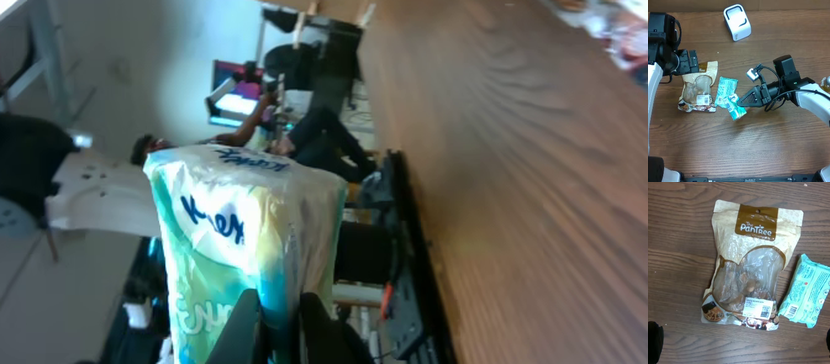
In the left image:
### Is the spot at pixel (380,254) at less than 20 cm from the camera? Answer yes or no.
No

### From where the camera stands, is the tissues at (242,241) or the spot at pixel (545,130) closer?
The tissues at (242,241)

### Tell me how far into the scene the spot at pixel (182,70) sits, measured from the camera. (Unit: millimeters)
4374 mm

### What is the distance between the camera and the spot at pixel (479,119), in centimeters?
37.3 cm

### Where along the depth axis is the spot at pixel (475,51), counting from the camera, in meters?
0.395 m

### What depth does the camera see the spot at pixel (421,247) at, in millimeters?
429 mm

